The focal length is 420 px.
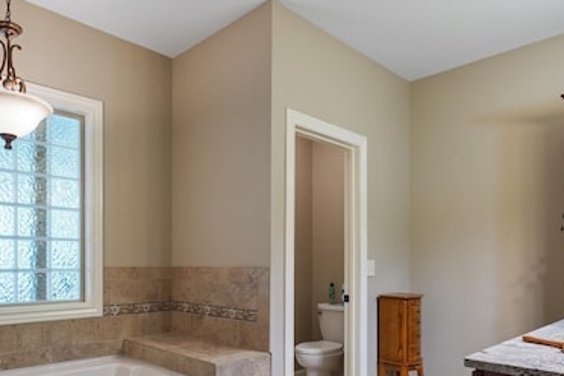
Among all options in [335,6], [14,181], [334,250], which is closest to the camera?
[14,181]

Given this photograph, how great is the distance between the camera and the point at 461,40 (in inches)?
133

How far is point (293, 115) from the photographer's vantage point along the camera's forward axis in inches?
109

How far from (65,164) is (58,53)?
27.3 inches

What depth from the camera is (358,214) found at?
3.28 metres

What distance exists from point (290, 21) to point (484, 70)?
1.68 metres

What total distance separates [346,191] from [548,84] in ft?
4.92

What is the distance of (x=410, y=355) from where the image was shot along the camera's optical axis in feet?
10.5

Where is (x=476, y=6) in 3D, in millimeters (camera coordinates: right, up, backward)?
(1137, 1071, -2972)

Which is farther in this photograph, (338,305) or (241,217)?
(338,305)

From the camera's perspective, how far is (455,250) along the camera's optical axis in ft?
11.8

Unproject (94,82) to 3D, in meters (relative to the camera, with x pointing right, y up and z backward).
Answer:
(-1.27, 0.71, -2.80)

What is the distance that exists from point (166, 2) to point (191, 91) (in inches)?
25.0

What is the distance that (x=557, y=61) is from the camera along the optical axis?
11.0 ft

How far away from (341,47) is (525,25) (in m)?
1.14

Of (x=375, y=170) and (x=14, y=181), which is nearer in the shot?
(x=14, y=181)

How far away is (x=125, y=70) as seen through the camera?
2.99m

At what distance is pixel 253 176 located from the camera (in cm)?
262

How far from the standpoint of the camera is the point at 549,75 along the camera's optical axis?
3374 millimetres

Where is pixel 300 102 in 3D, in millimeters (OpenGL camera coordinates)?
(95, 532, -2861)

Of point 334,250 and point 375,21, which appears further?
point 334,250

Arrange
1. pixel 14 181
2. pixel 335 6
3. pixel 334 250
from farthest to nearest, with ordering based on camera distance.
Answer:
pixel 334 250
pixel 335 6
pixel 14 181

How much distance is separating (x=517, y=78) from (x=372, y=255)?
1616 mm
